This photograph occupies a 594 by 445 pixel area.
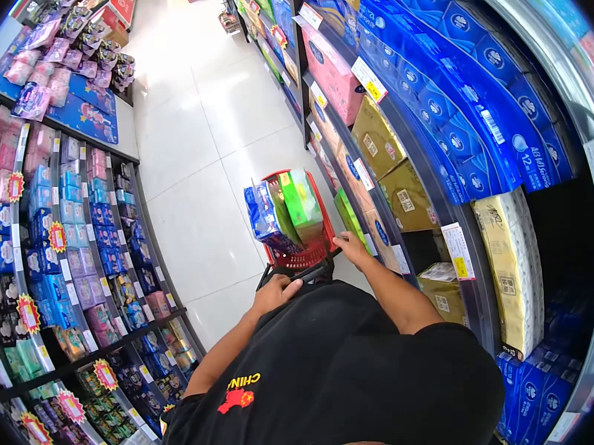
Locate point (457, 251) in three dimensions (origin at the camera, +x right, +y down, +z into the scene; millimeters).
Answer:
(258, 47, 303)

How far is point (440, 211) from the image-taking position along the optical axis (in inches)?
12.45

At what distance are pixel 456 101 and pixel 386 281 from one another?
0.386 metres

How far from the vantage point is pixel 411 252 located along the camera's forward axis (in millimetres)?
848

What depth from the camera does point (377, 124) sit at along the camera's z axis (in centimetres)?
42.4

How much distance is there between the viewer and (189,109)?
1.432 meters

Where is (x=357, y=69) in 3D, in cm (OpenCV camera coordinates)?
(11.3, -28.2, 34.6)

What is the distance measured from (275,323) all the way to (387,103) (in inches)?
16.81

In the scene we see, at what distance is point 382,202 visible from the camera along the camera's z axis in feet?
1.993

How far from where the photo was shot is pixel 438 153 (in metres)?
0.278

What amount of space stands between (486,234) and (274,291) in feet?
1.481

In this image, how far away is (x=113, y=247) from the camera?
0.961 meters

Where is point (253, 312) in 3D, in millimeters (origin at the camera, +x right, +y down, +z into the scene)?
(-99, 206, 491)

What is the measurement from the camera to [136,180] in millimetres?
1430

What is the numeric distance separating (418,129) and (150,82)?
232.5cm

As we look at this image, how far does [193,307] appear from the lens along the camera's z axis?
1.596 meters
